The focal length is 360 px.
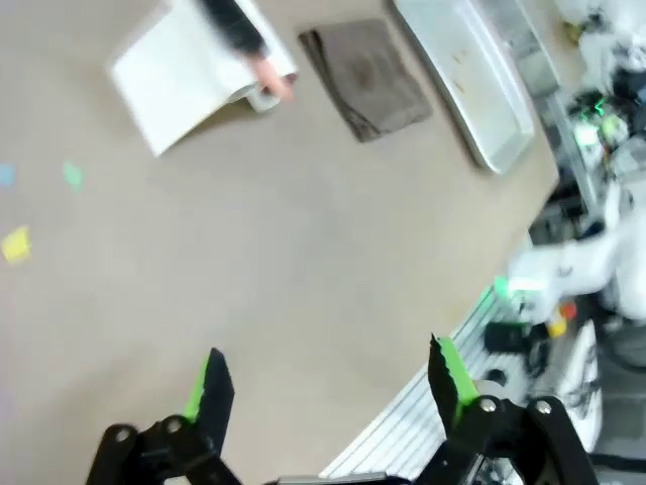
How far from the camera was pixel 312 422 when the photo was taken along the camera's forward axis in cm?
34.6

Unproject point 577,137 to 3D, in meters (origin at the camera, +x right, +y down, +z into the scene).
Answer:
(1.338, -0.667, 1.578)

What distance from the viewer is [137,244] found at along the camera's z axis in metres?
0.271

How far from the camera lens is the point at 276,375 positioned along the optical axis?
330 mm

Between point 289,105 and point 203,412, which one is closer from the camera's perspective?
point 203,412

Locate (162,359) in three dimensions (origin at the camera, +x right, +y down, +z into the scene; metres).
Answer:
(-0.139, 0.081, 0.272)

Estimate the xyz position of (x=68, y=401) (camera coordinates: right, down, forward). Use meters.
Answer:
(-0.207, 0.110, 0.221)

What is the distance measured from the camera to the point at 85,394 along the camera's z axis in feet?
0.756

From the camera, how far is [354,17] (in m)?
0.441

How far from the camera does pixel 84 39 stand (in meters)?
0.242

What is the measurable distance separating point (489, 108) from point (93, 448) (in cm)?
78.3

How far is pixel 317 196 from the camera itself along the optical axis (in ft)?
1.234

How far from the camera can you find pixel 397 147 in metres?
0.456

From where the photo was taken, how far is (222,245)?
0.313m

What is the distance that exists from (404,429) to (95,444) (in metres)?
0.514

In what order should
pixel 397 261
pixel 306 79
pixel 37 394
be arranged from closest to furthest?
pixel 37 394
pixel 306 79
pixel 397 261

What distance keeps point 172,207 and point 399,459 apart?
0.558 metres

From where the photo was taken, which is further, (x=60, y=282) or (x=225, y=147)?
(x=225, y=147)

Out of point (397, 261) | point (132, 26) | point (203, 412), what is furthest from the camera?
point (397, 261)

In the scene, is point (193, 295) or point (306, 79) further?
point (306, 79)

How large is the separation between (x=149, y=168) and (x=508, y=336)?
2.530ft

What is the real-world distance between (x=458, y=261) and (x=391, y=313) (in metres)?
0.157

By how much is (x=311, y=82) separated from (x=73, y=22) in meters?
0.275
